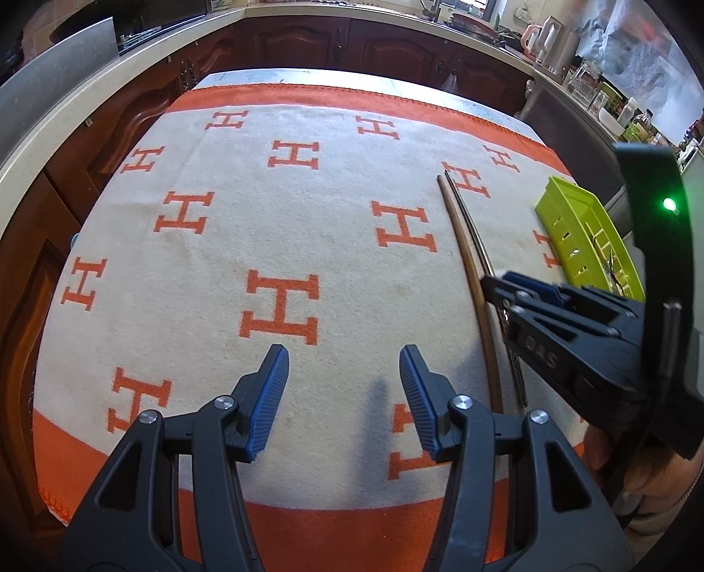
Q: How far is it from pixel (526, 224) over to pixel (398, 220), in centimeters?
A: 14.9 centimeters
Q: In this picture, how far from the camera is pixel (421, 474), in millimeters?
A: 118 millimeters
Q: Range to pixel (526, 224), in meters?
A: 0.232 meters
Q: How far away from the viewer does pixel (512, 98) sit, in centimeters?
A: 76.2 centimeters
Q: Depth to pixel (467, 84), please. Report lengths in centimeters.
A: 75.3 centimeters
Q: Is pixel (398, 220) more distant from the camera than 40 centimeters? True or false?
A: False
